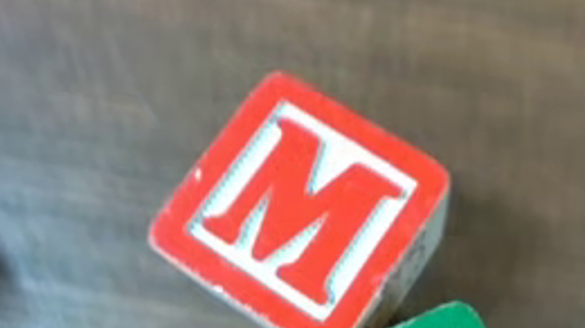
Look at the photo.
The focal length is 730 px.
### Guess how far the surface at [365, 243] is from the lens. [m]
0.095 meters

### How far away does the surface at [187, 317] sit from the point where this was shot, in m?
0.125 meters

### From this vantage point, how far off is the surface at [545, 108], in m?
0.129 meters

### what's the real distance the surface at [532, 52] to the surface at [19, 272]
[m]
0.099 meters

### Based on this photo, what's the distance between the surface at [532, 241] and the surface at [365, 243], in m?
0.041 meters

